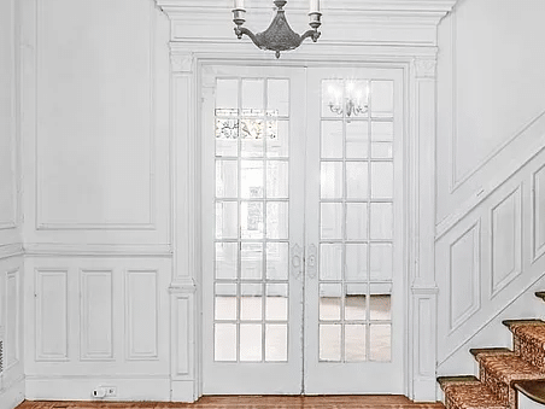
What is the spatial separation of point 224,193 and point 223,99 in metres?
0.69

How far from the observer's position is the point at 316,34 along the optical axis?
114 inches

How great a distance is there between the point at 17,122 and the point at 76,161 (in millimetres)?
475

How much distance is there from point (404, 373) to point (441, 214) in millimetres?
1208

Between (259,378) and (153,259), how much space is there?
1.18 meters

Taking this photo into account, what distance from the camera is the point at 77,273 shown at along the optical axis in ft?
15.5

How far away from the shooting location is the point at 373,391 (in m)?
4.88

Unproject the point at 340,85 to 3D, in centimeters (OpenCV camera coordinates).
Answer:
(50, -88, 485)

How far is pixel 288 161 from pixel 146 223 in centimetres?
113

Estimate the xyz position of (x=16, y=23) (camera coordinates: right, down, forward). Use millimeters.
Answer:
(-1781, -1259, 4593)

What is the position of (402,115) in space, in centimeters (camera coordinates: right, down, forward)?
(96, -66, 483)

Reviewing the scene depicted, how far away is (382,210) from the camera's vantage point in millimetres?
4866

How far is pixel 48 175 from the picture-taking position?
4.71m

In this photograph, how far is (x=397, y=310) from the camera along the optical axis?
15.9 ft

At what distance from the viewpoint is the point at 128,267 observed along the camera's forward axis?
186 inches

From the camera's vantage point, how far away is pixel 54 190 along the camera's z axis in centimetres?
471

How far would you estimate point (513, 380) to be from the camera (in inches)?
152

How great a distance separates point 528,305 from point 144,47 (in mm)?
3365
